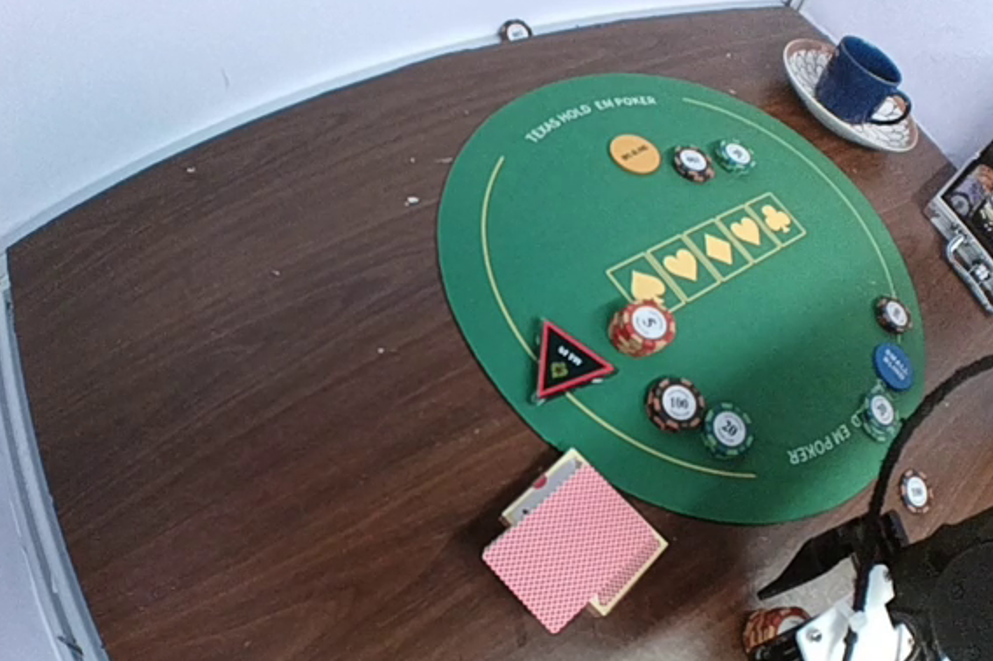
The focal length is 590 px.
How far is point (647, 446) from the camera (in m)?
0.411
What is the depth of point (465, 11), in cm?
53.6
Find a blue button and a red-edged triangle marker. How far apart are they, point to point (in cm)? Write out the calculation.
Blue button: pixel (892, 361), depth ≈ 47.3 cm
Red-edged triangle marker: pixel (569, 364), depth ≈ 41.4 cm
Gap across the image ≈ 31.3 cm
Depth gap = 47.3 - 41.4 = 5.9 cm
Total distance = √(gap across the image² + depth gap²) = √(31.3² + 5.9²) = 31.9 cm
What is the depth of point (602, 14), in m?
0.618
